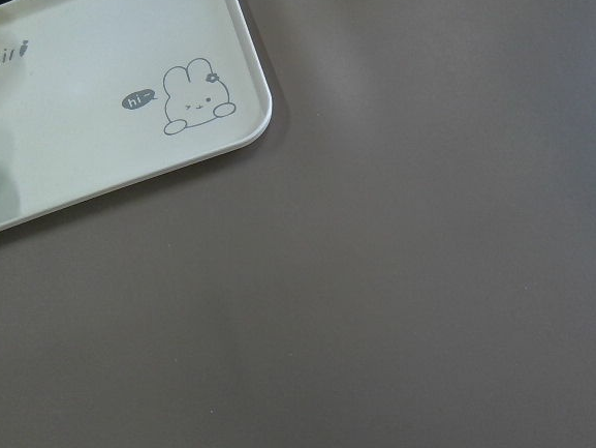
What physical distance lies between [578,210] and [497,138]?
0.242 ft

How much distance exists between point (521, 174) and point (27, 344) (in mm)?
367

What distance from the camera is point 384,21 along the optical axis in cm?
39.4

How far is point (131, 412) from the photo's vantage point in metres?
0.31

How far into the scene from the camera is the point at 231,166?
1.203 feet

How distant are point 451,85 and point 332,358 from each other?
22.1 cm

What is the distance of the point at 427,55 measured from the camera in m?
0.38

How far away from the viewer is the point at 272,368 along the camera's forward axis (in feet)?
1.02

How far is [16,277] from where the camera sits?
358mm

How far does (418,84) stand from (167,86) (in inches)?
7.91

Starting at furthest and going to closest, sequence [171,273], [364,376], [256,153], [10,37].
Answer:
[10,37], [256,153], [171,273], [364,376]

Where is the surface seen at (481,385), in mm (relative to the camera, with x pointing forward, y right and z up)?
(292, 113, -99)

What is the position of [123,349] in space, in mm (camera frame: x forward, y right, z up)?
(329, -120, -86)

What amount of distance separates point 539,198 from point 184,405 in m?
0.28

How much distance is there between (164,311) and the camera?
33.4cm

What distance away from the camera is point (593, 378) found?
28.6cm

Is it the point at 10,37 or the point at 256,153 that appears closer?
the point at 256,153

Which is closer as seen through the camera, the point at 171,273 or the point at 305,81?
the point at 171,273

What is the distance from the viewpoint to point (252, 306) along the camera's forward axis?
0.33m

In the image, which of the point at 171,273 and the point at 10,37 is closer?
the point at 171,273

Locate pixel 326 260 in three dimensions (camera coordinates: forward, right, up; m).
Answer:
(0.332, 0.020, -0.025)

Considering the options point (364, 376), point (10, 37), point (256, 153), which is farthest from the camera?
point (10, 37)

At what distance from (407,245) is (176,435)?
0.643ft
